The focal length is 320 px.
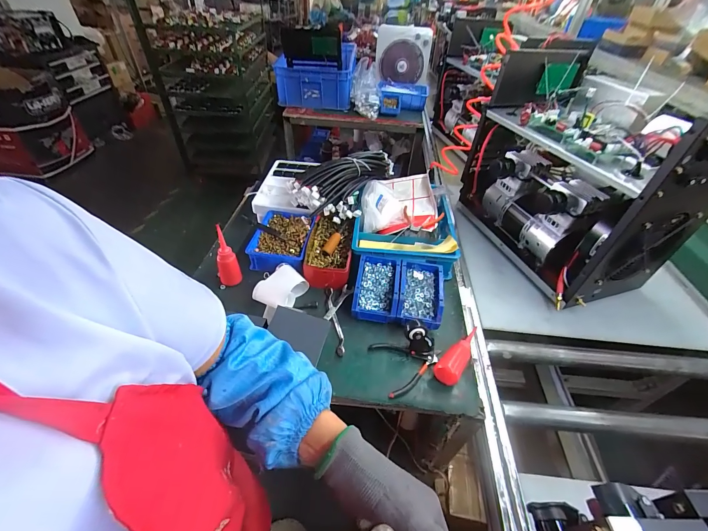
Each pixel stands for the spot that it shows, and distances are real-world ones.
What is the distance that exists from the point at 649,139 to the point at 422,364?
2.310 feet

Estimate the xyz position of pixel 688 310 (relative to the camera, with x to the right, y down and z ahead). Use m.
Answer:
(0.917, 0.123, 0.859)

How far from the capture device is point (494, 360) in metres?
1.04

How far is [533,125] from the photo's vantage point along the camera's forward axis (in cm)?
88.1

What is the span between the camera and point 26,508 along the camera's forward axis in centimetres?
13.3

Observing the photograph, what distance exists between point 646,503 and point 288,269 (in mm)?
702

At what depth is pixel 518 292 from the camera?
2.939 ft

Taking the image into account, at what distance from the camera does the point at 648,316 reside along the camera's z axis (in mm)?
839

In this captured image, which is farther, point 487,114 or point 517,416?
point 487,114

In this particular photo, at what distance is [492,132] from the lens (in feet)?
3.28

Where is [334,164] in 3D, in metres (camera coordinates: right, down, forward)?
(-0.062, -0.319, 1.004)

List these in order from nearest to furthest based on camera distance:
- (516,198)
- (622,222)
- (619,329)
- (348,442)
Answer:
(348,442), (622,222), (619,329), (516,198)

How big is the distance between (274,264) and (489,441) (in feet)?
2.03

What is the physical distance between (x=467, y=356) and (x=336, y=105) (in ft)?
5.97

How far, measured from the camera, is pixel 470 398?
2.040ft

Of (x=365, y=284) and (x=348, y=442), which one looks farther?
(x=365, y=284)

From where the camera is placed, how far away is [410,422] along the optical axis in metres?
0.94

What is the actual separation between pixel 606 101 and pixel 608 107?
0.047 ft

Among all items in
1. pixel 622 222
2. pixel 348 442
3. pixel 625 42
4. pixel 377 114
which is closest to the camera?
pixel 348 442

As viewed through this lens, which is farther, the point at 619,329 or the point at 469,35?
the point at 469,35

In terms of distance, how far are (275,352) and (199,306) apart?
0.361ft

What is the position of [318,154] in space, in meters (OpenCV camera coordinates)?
(-0.278, -0.867, 2.472)

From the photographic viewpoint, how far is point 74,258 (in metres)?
0.18
